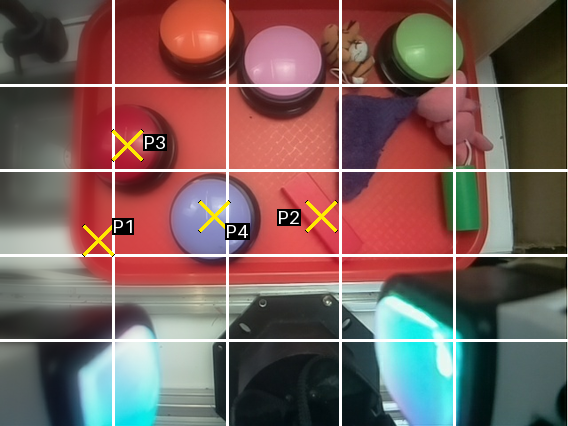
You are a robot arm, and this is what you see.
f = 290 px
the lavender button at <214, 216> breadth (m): 0.079
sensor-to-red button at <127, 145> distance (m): 0.252
